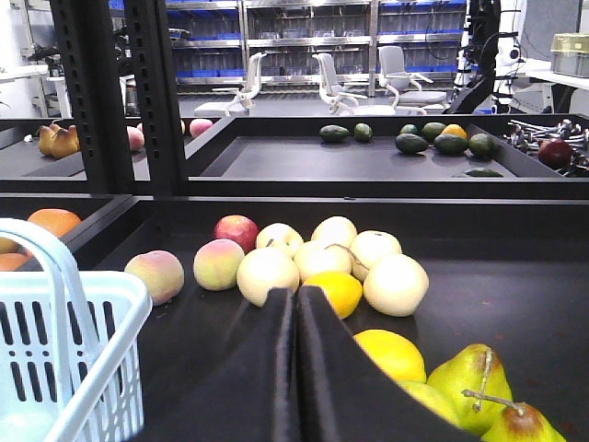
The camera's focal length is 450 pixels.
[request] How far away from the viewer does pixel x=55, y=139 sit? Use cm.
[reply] 138.9 centimetres.
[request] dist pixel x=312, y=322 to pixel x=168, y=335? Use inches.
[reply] 21.0 inches.
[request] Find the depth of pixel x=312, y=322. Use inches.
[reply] 3.7 inches.
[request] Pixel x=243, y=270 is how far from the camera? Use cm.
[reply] 61.5 centimetres.
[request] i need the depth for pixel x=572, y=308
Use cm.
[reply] 61.0 centimetres.
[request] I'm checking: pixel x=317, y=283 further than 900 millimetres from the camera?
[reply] Nope.
